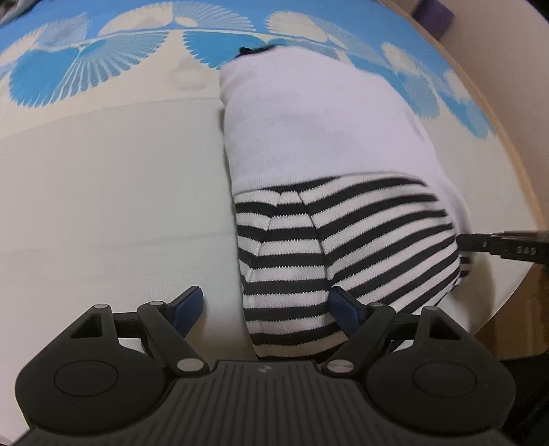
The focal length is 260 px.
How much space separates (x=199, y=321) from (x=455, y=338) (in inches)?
5.71

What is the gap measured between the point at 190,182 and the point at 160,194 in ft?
0.081

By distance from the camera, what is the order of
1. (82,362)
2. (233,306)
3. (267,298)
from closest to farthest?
(82,362) < (267,298) < (233,306)

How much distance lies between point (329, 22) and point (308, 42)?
0.138 m

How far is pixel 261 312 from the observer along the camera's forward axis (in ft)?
0.454

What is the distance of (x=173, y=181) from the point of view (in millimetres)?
181

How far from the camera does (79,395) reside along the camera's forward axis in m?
0.038

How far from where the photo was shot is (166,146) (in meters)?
0.189

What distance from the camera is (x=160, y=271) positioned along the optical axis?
0.523ft

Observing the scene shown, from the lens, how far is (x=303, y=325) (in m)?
0.137

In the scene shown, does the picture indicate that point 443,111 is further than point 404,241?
Yes

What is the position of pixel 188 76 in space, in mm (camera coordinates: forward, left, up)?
(225, 85, 163)

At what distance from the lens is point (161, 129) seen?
193 mm

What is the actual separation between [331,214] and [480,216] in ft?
1.004

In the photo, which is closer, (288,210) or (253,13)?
(288,210)

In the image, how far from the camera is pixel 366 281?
14.4 cm

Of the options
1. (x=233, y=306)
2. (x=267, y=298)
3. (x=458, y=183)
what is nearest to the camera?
(x=267, y=298)

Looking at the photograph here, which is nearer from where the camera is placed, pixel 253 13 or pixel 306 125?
pixel 306 125

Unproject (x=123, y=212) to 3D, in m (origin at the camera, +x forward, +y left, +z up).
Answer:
(0.166, 0.107, 0.013)

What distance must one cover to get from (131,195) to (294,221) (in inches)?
4.83

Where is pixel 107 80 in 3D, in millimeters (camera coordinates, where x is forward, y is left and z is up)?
(201, 177, 165)

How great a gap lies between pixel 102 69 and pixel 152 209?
208 mm

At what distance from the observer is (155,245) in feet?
0.539
